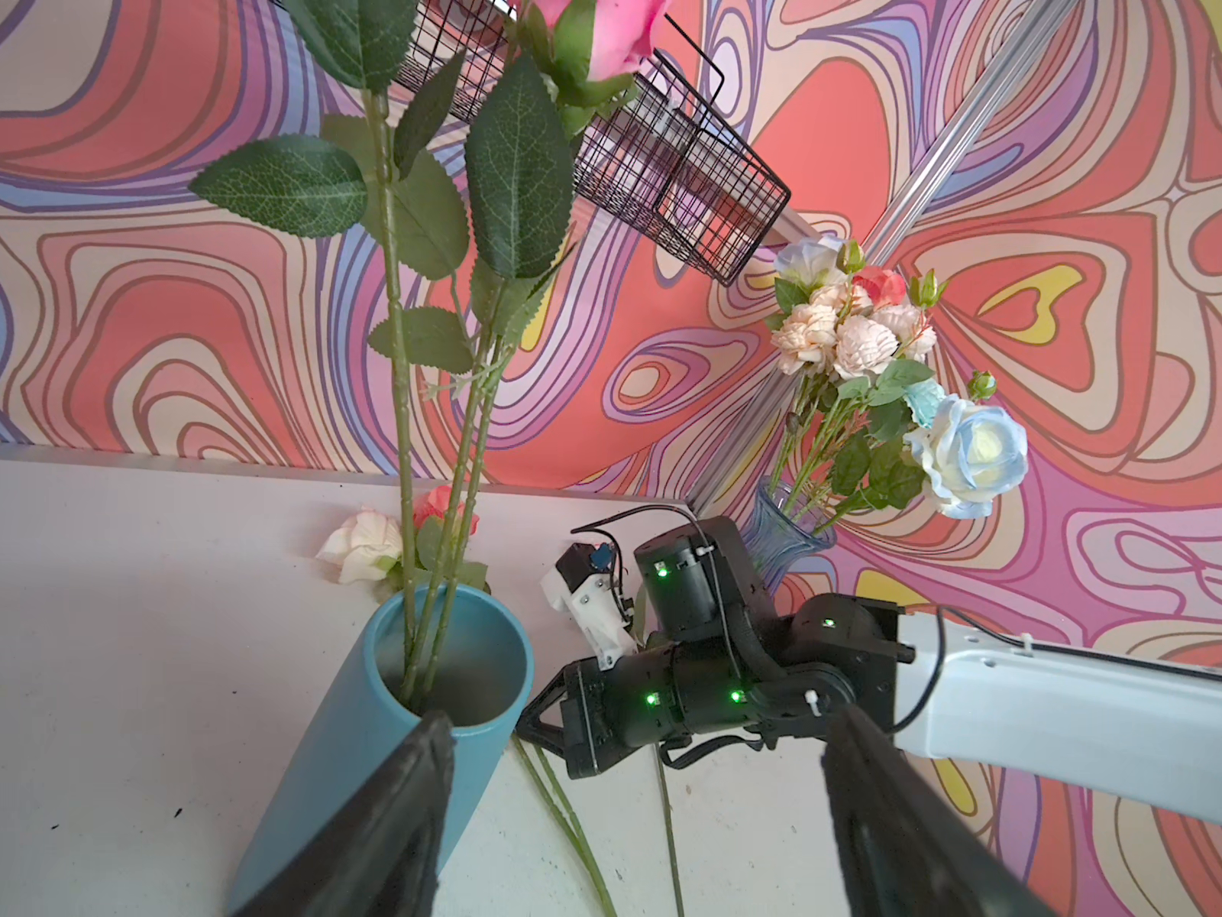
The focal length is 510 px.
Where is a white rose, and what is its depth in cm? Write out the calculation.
Location: (868, 345)
Edge pixels: (837, 337), (888, 364)
Size in pixels = √((888 - 837)² + (364 - 337)²) = 58 px
Physical size ≈ 5.6 cm
Distance from the camera = focal length × physical size / size in pixels = 510 × 5.6 / 58 = 49.2 cm
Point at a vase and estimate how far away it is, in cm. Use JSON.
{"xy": [780, 539], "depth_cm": 53.3}
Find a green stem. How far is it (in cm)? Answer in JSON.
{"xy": [373, 103], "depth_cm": 15.9}
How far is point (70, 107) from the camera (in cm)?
33.6
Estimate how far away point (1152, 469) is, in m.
0.554
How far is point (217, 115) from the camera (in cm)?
37.2
